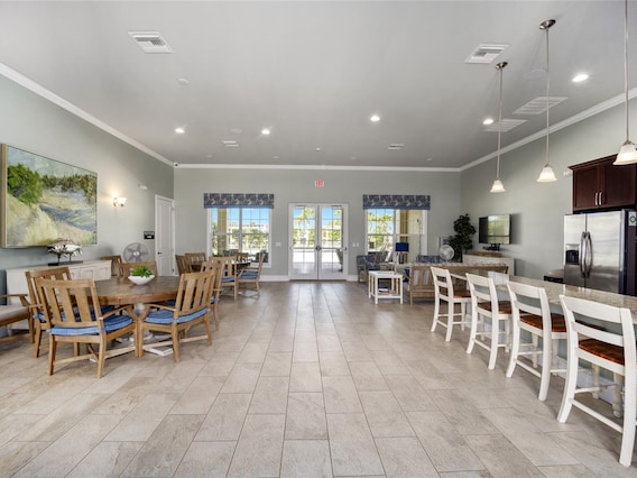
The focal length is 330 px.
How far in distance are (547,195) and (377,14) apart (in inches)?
192

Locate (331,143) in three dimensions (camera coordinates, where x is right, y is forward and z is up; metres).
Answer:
(0.27, 6.90, 2.00)

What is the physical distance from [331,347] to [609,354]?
2436 millimetres

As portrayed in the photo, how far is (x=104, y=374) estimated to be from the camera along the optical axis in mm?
2997

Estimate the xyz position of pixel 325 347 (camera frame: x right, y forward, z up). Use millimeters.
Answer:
(81, 3766, -1235)

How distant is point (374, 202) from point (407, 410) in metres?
7.17

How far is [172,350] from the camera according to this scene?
356 cm

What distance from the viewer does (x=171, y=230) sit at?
28.9 feet

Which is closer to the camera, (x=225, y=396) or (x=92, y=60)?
(x=225, y=396)

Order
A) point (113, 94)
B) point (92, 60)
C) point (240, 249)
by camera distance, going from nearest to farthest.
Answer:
point (92, 60) < point (113, 94) < point (240, 249)

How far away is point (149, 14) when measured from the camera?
291 centimetres

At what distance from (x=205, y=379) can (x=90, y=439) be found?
3.09 feet

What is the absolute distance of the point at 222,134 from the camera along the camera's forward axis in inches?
246

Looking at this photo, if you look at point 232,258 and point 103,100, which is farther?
point 232,258

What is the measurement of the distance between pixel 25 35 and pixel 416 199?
8.34 metres

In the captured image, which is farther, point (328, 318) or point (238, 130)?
point (238, 130)

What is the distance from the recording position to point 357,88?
4.34 m

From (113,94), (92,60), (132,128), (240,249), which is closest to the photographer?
(92,60)

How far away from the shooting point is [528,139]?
6.48 metres

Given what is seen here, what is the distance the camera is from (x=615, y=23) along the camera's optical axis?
9.88ft

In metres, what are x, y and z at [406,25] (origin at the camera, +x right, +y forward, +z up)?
(0.81, 3.06, 1.98)

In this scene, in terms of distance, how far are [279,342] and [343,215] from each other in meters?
5.87

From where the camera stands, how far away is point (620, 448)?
2031mm
